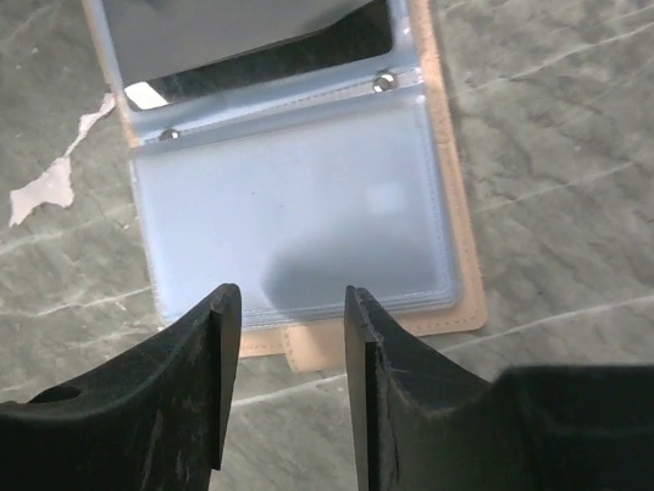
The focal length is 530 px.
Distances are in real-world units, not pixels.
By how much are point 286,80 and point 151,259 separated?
7.9 cm

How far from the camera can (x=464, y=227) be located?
16.2 centimetres

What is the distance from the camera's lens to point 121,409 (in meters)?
0.063

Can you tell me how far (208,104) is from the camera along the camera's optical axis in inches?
6.39

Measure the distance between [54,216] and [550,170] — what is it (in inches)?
6.76

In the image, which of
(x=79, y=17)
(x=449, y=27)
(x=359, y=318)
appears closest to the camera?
(x=359, y=318)

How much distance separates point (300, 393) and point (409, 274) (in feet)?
0.212

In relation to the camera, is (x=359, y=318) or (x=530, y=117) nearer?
(x=359, y=318)

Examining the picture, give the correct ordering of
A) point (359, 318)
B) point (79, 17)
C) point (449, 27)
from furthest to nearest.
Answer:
point (79, 17)
point (449, 27)
point (359, 318)

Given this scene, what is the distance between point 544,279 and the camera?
0.530 ft

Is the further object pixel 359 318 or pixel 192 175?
pixel 192 175

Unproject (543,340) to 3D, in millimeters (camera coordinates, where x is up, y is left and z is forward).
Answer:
(-29, -67, 167)

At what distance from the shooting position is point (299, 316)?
0.169 metres

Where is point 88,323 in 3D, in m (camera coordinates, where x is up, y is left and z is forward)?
(-0.030, 0.093, 0.203)

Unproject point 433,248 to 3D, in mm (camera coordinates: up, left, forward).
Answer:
(-1, -31, 157)

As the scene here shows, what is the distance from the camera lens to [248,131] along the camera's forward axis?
157mm

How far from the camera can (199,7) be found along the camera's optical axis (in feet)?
0.532

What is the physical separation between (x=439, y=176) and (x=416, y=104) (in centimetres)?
2.2

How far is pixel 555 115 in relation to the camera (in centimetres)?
14.9

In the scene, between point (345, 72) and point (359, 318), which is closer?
point (359, 318)

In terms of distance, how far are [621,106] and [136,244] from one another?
160 millimetres

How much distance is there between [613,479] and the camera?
0.099 feet

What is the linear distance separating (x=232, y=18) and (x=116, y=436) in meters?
0.135
